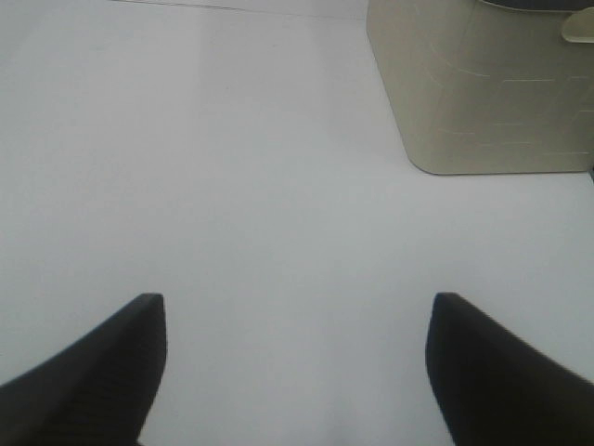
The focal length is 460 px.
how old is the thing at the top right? Can't tell its age from a photo.
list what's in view two dark gripper fingers, a beige boxy object, a white surface
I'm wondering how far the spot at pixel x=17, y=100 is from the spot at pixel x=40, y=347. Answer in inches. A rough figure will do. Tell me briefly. 12 inches or so.
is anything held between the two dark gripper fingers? No, nothing between them.
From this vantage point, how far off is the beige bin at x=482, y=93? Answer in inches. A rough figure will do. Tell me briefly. 15 inches from the camera.
